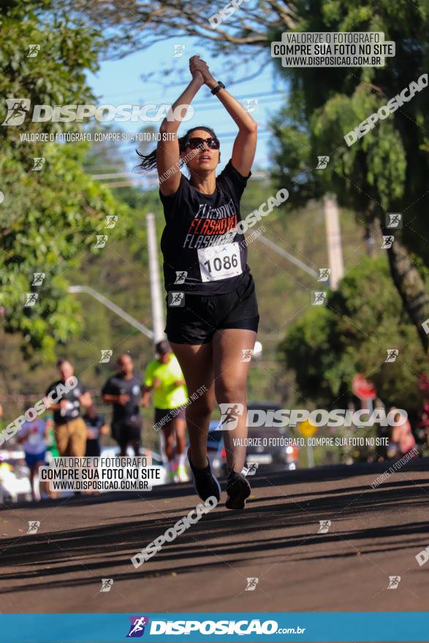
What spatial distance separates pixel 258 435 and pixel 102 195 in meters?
18.7

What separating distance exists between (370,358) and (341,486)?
63.3 feet

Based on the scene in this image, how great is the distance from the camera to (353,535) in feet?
17.8

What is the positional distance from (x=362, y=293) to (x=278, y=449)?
178 inches

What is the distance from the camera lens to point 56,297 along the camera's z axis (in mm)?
20125

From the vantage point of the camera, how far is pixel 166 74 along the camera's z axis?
1596cm

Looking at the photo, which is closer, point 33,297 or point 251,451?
point 33,297

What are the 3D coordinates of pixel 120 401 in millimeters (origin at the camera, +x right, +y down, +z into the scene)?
(-1160, 992, 14281)

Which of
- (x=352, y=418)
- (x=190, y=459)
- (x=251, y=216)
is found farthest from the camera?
(x=352, y=418)

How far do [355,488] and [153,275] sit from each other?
26.4m

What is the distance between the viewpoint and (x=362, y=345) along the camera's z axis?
27812 mm

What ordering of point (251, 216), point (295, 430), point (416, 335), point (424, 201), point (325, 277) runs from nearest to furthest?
point (251, 216) < point (325, 277) < point (424, 201) < point (416, 335) < point (295, 430)

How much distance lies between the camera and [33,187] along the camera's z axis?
40.7 feet

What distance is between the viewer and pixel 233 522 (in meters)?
6.25

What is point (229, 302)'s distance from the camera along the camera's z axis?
6172 millimetres

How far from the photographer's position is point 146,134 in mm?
9102

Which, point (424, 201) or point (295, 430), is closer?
point (424, 201)

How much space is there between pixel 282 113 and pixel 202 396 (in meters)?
20.5

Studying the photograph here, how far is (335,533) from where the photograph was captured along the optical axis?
18.3 feet

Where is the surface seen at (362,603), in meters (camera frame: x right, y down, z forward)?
(0.55, 1.05, 4.29)

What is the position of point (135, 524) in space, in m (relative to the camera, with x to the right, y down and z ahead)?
(-0.47, 1.21, 6.84)

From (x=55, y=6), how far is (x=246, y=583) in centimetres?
924

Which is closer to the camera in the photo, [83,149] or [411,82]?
[411,82]
